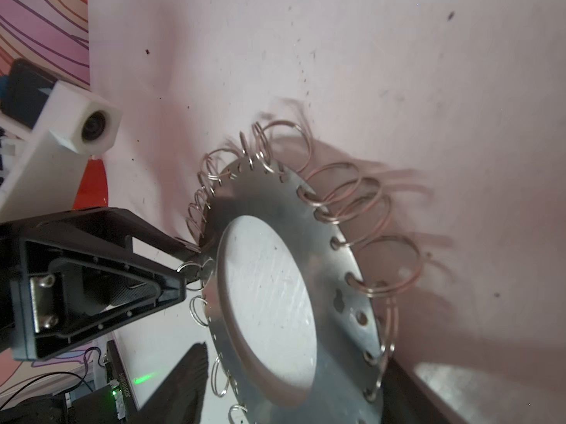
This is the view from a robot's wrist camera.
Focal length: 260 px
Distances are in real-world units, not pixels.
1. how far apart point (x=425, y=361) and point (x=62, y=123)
20.6 centimetres
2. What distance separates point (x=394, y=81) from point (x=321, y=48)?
3.4 centimetres
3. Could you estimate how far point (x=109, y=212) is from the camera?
18.9 centimetres
